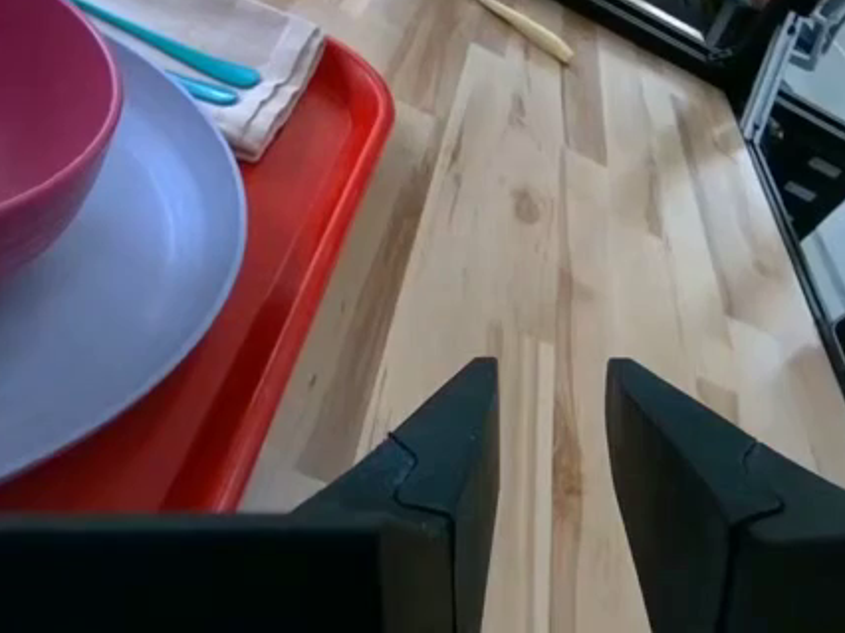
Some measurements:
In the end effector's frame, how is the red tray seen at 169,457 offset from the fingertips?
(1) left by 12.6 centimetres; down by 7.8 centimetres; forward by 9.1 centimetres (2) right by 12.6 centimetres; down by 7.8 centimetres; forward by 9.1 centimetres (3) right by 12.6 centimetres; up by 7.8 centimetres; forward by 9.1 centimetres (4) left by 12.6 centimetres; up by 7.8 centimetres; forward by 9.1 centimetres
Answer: (1)
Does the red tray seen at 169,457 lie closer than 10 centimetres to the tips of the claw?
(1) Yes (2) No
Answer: (2)
